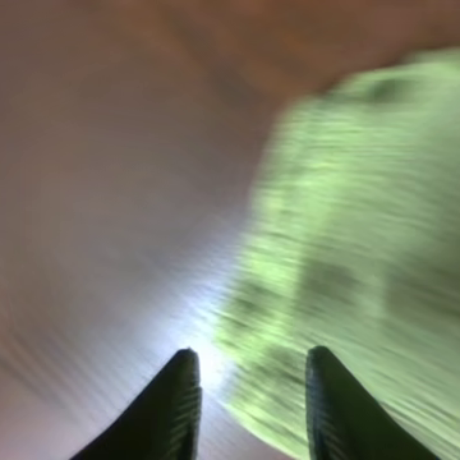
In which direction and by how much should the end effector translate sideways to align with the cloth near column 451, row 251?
6.7 centimeters to the right.
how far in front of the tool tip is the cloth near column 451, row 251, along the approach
About 5.0 centimeters.
